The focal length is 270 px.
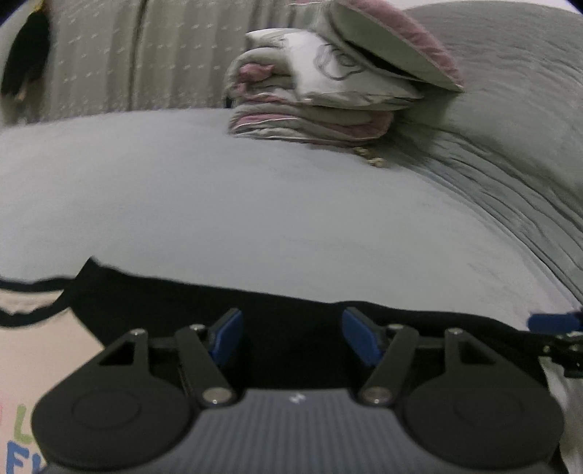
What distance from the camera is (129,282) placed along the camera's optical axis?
183 mm

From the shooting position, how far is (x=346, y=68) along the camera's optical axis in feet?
1.927

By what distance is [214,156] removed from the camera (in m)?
0.511

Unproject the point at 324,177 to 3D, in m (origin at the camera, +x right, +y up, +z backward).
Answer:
(0.051, 0.136, -0.491)

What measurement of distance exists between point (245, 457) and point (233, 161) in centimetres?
51.3

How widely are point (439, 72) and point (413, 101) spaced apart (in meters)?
0.163

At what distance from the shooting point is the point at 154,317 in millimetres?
165

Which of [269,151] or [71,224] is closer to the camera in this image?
[71,224]

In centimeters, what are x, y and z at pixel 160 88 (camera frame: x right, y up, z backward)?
(-114.8, 135.2, -175.2)

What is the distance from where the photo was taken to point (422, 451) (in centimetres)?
3.8

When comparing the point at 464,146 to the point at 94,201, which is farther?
the point at 464,146

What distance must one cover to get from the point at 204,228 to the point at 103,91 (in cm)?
242.9

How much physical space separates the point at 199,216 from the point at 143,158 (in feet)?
0.913

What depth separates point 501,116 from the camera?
0.418 metres

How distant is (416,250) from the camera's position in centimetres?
32.0

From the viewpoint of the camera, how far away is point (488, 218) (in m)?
0.433

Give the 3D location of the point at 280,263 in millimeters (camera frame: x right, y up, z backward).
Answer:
(-16, -12, -259)

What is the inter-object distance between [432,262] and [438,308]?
8.3 centimetres

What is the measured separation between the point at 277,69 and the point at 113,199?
1.964ft

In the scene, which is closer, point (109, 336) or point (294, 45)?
point (109, 336)

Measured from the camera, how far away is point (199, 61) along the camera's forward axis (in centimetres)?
173.1

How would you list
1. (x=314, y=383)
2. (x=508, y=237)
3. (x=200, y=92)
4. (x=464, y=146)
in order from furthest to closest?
(x=200, y=92) > (x=464, y=146) > (x=508, y=237) > (x=314, y=383)

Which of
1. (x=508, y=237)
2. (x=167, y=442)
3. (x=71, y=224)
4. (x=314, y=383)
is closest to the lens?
(x=167, y=442)
